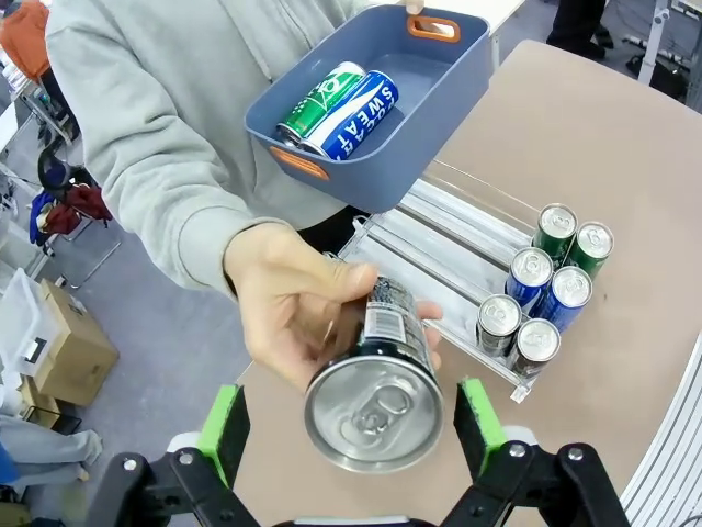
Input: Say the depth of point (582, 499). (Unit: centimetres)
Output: 7.5 cm
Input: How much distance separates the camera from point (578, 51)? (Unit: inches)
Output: 69.3 in
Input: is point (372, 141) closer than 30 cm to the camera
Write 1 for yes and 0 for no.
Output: 0
